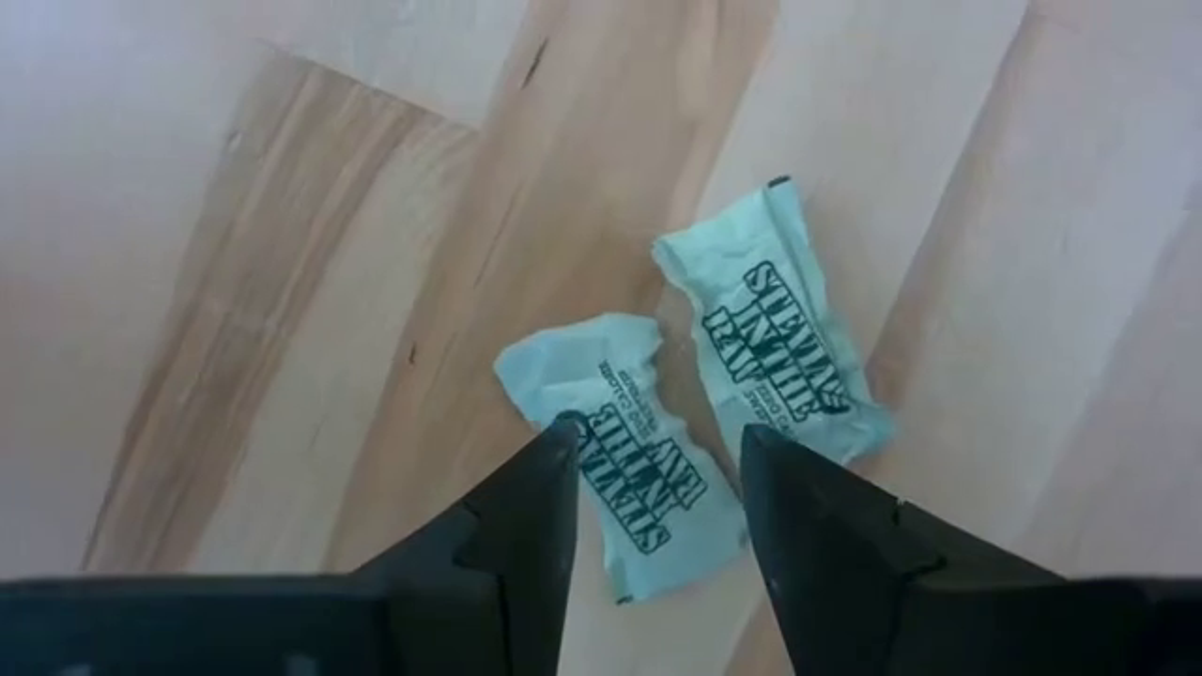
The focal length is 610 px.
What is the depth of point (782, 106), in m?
0.114
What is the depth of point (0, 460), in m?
0.116
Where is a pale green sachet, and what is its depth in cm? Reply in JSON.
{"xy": [635, 492], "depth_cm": 11.7}
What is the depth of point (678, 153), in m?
0.115
